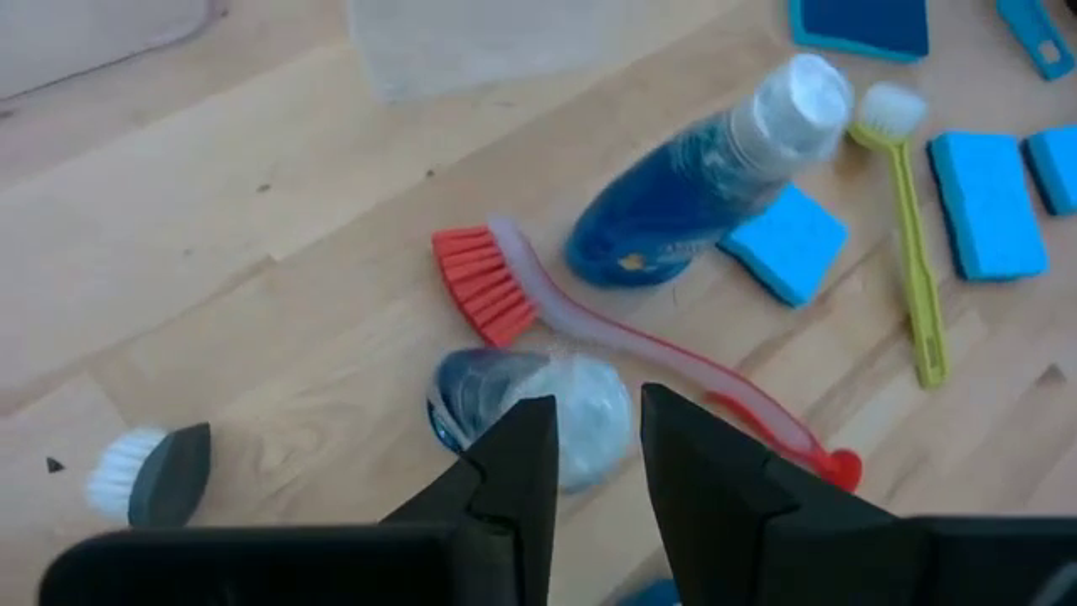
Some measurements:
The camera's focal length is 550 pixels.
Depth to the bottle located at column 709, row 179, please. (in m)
0.189

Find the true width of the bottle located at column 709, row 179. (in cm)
4.1

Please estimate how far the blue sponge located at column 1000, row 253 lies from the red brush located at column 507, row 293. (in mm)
339

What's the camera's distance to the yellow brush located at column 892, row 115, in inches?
13.5

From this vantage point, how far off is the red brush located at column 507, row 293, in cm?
27.4

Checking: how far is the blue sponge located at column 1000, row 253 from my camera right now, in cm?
36.3

